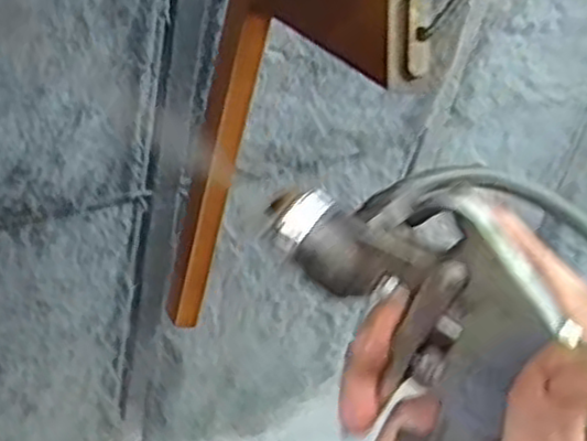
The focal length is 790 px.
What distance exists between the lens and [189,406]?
2.65 m

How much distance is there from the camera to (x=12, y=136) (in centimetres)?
161.9

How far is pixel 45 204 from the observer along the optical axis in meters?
1.77

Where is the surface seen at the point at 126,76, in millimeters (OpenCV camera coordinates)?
(-382, -326, 1753)

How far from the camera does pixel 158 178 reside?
196.8cm

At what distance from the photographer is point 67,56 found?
163.0 centimetres

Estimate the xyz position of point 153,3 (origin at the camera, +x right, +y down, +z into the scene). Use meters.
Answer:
(-0.306, -0.467, 1.683)

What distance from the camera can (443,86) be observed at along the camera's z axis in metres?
2.57

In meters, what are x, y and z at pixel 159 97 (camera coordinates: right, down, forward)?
(-0.321, -0.290, 1.839)

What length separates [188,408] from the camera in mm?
2646

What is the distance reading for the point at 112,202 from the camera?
1.92 metres

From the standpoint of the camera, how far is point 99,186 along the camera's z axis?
6.139 ft
